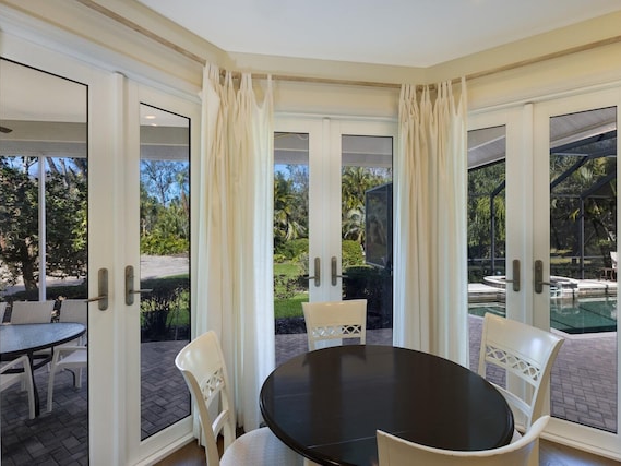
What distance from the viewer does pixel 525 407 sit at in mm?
1518

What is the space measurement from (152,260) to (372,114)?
1.93 meters

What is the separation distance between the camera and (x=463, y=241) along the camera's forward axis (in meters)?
2.44

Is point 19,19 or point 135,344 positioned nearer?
point 19,19

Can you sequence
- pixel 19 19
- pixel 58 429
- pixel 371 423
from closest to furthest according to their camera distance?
pixel 371 423 < pixel 19 19 < pixel 58 429

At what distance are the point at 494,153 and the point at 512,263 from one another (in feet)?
2.76

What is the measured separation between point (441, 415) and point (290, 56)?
246 centimetres

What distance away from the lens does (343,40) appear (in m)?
2.29

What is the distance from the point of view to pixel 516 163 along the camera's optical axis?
233cm

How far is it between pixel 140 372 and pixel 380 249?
1913 millimetres

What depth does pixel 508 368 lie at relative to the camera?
1.60 meters

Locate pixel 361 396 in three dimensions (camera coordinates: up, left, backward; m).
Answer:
(-0.64, -0.20, -1.27)

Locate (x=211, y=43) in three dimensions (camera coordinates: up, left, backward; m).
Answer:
(1.33, 0.69, -2.32)

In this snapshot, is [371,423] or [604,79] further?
[604,79]

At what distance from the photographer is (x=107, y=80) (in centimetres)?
187

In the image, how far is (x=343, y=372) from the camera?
148 centimetres

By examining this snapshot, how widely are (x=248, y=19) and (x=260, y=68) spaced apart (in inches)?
15.4

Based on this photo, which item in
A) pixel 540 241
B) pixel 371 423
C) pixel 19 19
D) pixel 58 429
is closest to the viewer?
pixel 371 423

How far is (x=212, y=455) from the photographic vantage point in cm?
125

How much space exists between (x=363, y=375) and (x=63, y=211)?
1.72 meters

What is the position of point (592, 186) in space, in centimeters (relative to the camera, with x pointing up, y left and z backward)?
(31, -188, -212)

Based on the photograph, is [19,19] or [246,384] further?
[246,384]

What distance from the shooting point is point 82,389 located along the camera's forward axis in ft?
5.97
